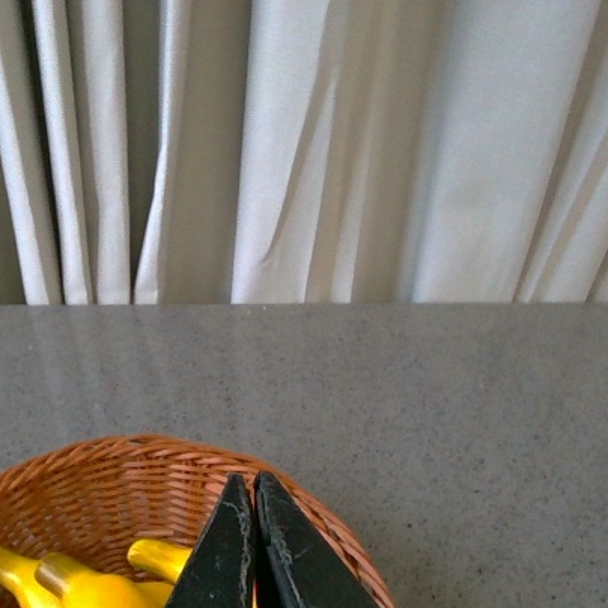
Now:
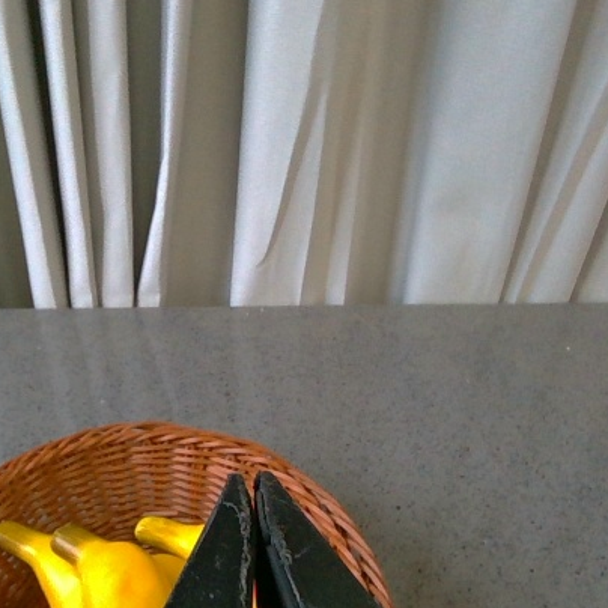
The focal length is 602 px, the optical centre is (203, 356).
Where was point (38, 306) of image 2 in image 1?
[30, 302]
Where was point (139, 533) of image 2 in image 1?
[131, 558]
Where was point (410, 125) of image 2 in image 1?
[423, 114]
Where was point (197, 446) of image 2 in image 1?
[196, 462]
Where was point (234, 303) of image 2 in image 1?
[235, 300]
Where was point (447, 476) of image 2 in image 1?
[461, 491]
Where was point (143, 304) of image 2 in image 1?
[140, 301]
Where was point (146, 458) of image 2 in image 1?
[141, 474]
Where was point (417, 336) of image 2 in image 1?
[427, 337]
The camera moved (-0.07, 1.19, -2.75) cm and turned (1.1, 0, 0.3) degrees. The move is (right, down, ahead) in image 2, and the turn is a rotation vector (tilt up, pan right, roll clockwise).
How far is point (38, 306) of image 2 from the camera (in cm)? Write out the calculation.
Match in image 1: (30, 302)
Lens distortion: small
With the camera's turn undone = (30, 302) rotated by (-1.1, 0, -0.3) degrees = (30, 315)
Shift in y = 315 − 306 = 9 px, too small to triangulate
Depth by eye ≈ 65.7 cm
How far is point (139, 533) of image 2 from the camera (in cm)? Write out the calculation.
Match in image 1: (131, 558)
Lens distortion: small
With the camera's turn undone = (131, 558) rotated by (-1.1, 0, -0.3) degrees = (132, 571)
Shift in y = 571 − 533 = 38 px
Pixels from centre = 571 − 356 = 215 px
Depth = (focal length × move down − pixels from centre × move ahead) / shift = (602 × 1.19 − 215 × (-2.75)) / 38 = (716.38 − (-591.25)) / 38 = 1307.63 / 38 = 34.4 cm
